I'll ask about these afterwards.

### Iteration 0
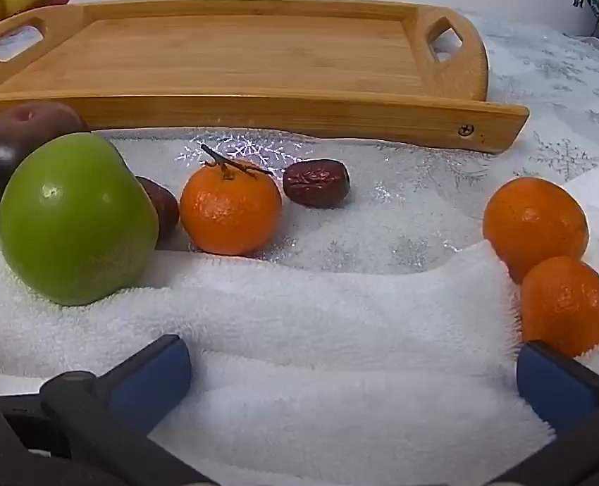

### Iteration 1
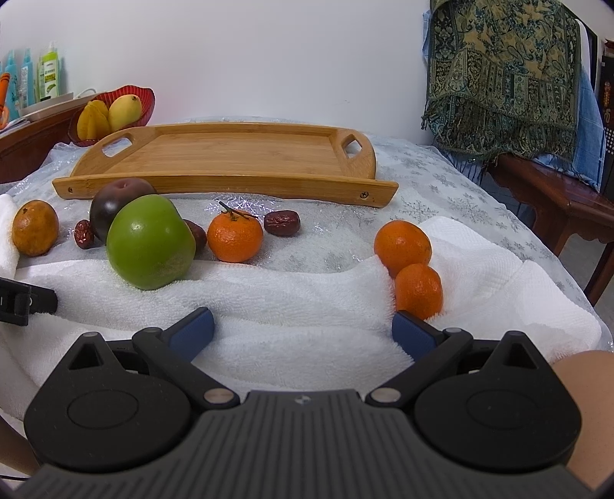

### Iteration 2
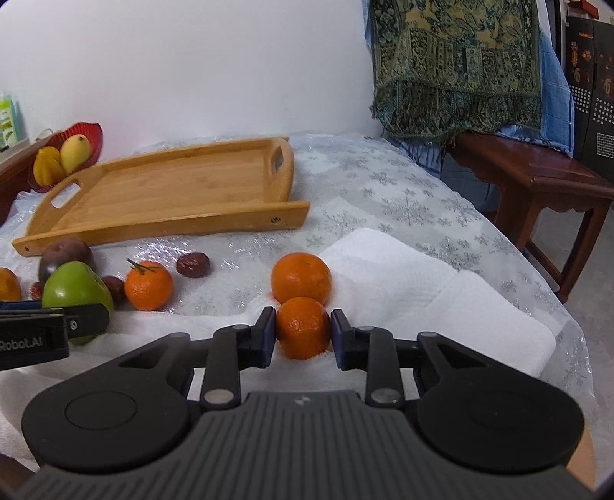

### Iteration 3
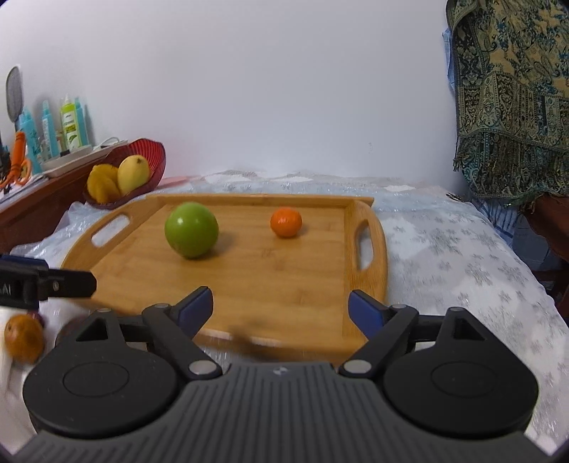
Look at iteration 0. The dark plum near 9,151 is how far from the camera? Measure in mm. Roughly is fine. Around 197mm
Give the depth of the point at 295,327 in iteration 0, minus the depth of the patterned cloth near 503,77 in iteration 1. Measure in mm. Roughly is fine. -365mm
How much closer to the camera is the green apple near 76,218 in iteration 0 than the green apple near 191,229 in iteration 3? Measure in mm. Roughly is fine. 105mm
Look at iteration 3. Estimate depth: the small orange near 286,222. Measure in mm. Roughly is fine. Around 295mm
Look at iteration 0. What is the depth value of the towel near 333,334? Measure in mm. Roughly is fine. Around 160mm
